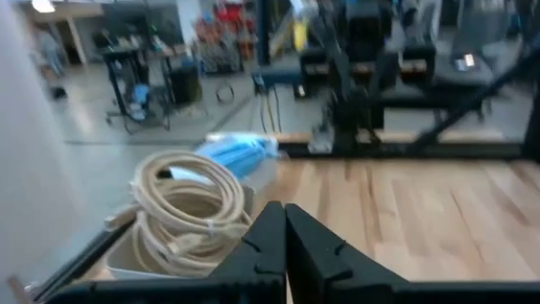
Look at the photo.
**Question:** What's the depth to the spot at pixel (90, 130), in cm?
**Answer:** approx. 382.4 cm

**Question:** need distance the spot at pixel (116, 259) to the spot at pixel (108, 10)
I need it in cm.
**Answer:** approx. 480.1 cm

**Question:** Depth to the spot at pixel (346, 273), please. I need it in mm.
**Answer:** approx. 60 mm

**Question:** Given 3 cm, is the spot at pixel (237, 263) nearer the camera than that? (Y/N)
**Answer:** N

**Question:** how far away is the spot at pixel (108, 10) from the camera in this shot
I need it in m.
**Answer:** approx. 4.184 m

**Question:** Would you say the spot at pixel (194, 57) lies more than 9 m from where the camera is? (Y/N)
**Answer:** N

